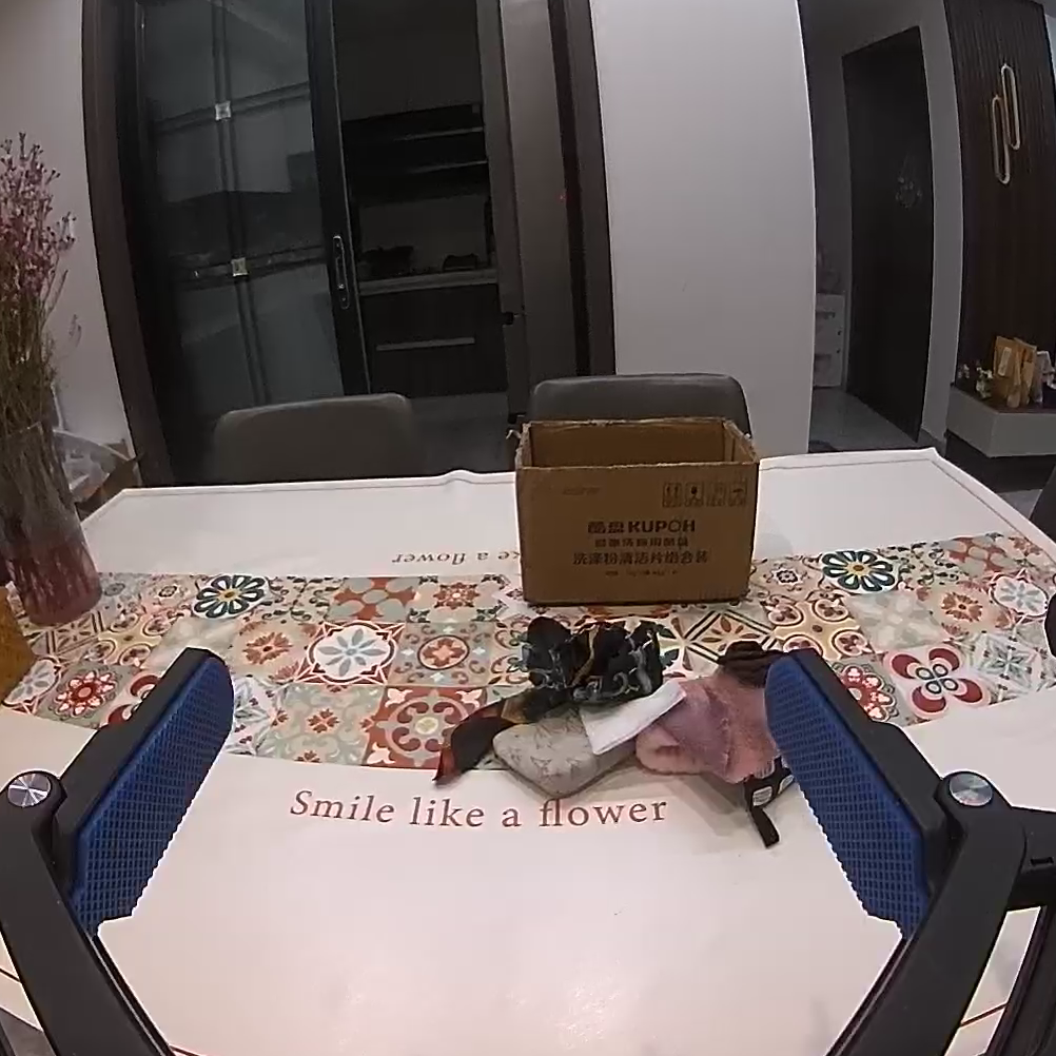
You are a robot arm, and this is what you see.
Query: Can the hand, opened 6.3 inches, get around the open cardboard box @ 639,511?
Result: nope
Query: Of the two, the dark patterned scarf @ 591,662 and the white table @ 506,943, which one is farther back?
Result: the dark patterned scarf
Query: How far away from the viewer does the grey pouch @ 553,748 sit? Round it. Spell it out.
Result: seventeen inches
